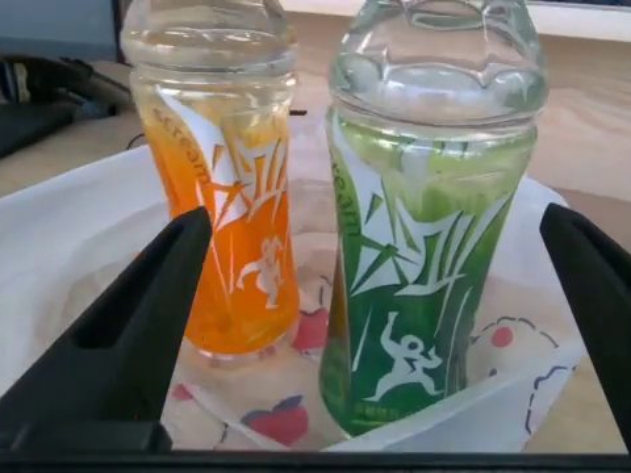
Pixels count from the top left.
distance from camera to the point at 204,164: 6.9 in
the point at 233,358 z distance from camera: 9.2 in
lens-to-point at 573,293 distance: 3.9 in
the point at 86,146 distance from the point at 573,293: 21.8 in
